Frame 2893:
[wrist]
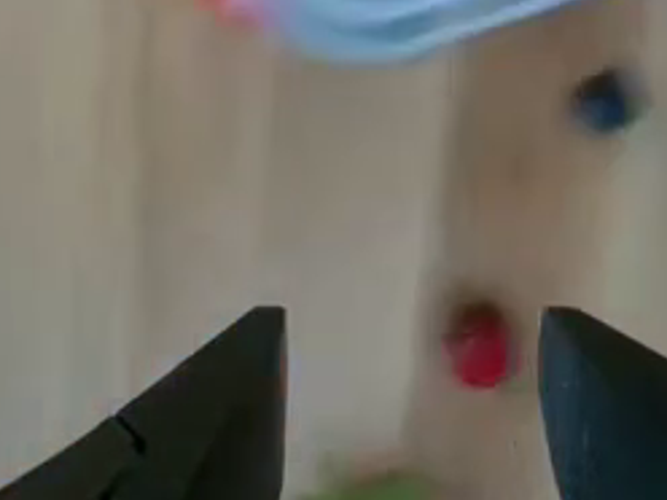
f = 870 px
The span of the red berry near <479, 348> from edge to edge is 18mm.
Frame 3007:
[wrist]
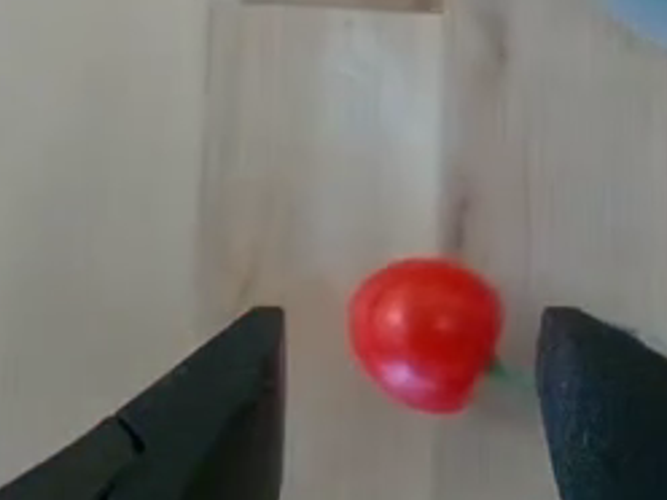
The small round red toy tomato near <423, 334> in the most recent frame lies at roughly 134mm from the camera.
